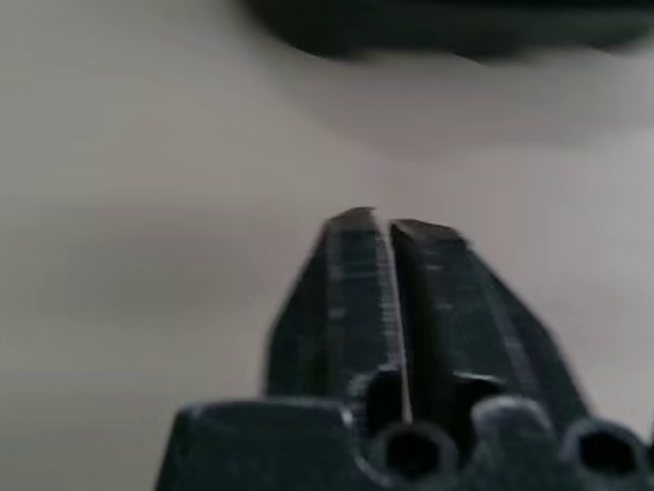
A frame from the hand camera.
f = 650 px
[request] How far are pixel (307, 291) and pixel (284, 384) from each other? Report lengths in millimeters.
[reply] 15 millimetres.
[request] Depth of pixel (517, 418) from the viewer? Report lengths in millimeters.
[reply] 60 millimetres.
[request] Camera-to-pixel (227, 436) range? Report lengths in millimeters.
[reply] 56 millimetres.
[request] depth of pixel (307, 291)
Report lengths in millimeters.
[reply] 78 millimetres.
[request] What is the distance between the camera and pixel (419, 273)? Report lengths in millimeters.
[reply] 80 millimetres.
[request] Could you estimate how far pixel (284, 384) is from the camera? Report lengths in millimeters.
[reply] 67 millimetres.
